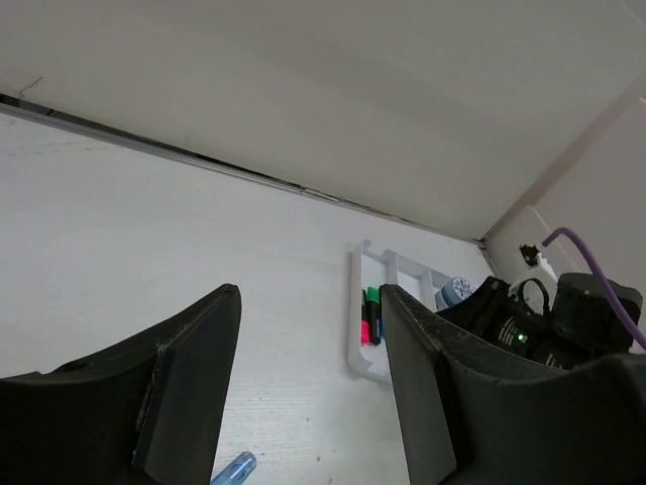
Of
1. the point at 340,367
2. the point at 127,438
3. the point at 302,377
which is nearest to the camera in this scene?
the point at 127,438

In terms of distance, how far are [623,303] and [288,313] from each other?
404mm

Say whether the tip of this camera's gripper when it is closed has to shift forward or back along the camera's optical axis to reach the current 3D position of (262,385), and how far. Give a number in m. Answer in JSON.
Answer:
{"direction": "forward", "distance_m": 0.344}

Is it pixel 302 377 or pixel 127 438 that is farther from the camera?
pixel 302 377

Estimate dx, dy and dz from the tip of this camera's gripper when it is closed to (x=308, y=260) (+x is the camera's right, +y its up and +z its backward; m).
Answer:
(-0.024, -0.004, -0.535)

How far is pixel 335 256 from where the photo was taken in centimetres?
72.9

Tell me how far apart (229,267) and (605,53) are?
31.40 inches

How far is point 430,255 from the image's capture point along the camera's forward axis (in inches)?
35.22

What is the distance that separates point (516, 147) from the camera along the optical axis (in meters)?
0.874

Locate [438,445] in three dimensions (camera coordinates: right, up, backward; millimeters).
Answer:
(22, -38, -76)

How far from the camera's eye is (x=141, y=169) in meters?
0.637

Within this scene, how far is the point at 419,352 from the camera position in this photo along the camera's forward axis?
0.294 ft

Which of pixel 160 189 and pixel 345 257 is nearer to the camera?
pixel 160 189

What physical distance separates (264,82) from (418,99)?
287mm

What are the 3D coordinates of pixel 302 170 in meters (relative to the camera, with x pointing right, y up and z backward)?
(-0.048, 0.159, -0.807)

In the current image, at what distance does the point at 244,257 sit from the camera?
2.032 ft

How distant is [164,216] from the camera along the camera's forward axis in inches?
23.34

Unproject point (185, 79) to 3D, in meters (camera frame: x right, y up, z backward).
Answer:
(-0.225, 0.270, -0.628)

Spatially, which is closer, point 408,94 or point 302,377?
point 302,377

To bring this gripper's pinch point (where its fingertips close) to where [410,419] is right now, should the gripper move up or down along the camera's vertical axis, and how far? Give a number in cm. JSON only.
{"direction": "down", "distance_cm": 2.7}

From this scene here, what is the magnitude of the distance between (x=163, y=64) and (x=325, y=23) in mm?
259

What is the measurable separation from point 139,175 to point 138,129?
0.104 m

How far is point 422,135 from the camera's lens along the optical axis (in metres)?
0.802

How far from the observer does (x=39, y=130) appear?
0.588m

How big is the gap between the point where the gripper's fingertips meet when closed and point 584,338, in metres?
0.382

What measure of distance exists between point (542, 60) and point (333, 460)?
765mm

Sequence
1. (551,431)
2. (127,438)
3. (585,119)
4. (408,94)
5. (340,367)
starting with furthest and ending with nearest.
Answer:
1. (585,119)
2. (408,94)
3. (340,367)
4. (127,438)
5. (551,431)
